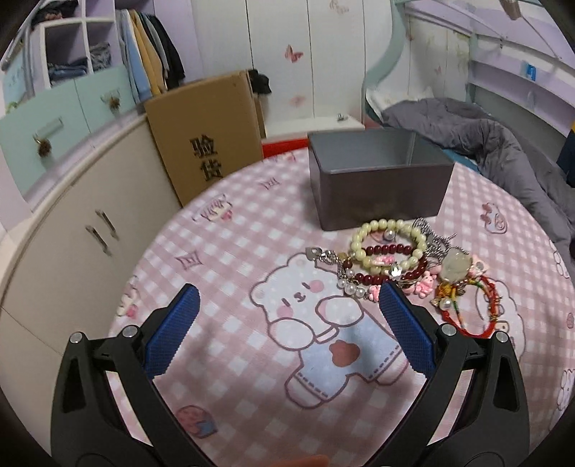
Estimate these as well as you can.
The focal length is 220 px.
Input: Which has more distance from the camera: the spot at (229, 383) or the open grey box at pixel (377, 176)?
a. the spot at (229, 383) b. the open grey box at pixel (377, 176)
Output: b. the open grey box at pixel (377, 176)
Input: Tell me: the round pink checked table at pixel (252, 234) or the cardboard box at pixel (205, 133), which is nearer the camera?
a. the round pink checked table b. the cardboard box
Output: a. the round pink checked table
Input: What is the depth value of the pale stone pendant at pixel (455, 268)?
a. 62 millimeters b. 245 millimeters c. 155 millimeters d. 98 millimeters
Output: c. 155 millimeters
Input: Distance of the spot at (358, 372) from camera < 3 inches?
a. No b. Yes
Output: a. No
